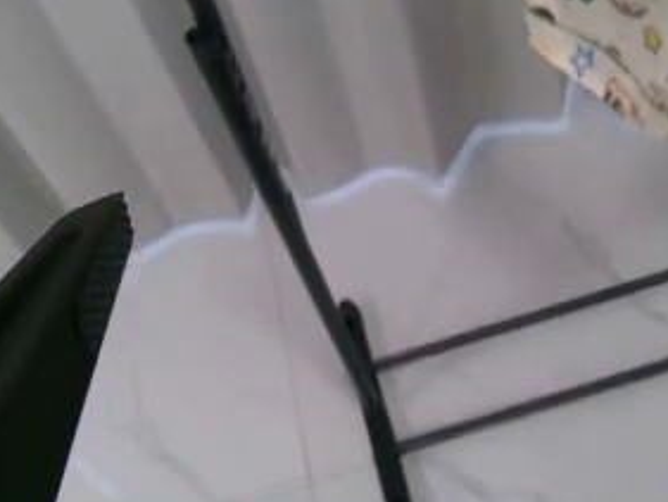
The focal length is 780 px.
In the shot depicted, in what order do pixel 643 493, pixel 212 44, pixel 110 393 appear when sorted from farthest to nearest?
pixel 110 393 > pixel 643 493 > pixel 212 44

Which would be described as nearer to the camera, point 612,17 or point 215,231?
point 612,17

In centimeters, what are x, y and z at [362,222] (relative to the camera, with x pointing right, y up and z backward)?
(5.3, 5.1, -138.9)

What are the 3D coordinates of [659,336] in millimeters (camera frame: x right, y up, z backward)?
(498, -131, -1165)

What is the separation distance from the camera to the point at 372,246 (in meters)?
1.36

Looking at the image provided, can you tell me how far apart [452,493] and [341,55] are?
691 mm

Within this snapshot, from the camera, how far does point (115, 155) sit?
1.28 meters

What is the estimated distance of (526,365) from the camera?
118.0 centimetres

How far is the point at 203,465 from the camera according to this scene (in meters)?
1.18

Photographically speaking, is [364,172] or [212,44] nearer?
[212,44]

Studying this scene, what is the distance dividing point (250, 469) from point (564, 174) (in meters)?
0.73

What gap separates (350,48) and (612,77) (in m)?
0.60

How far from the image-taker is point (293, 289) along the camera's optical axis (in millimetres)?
1333

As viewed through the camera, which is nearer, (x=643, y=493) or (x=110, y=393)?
(x=643, y=493)

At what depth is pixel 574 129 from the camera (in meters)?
1.41

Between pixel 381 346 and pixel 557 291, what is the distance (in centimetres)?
29.7

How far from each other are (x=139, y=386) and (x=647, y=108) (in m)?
0.92

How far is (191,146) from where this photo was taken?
129.7 centimetres

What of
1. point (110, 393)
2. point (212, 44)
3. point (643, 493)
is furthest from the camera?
point (110, 393)

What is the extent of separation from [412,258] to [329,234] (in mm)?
159

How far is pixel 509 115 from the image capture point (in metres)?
1.39

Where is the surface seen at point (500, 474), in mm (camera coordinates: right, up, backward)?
(236, -315, -1090)

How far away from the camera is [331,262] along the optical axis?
135.1 cm
